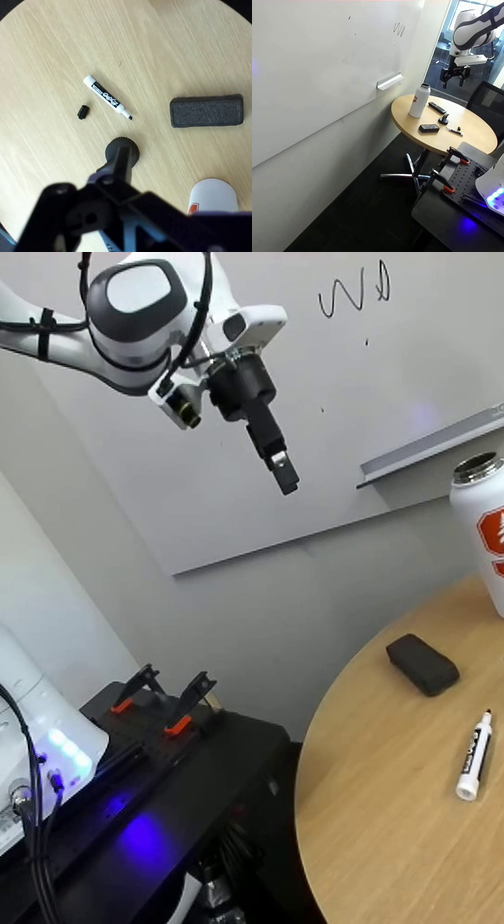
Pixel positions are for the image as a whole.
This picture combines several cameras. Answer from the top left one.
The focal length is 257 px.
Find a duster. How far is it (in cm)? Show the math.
Location: (207, 111)
Opposite edges: (170, 113), (243, 109)
Apparent size = √((243 - 170)² + (113 - 109)²) = 73 px
Physical size ≈ 12.3 cm
Distance = focal length · physical size / apparent size = 257 · 12.3 / 73 = 43.3 cm
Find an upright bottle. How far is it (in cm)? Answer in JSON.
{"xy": [214, 195], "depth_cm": 45.0}
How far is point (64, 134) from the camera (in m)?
0.554
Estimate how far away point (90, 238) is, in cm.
62.1
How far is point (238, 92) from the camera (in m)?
0.448
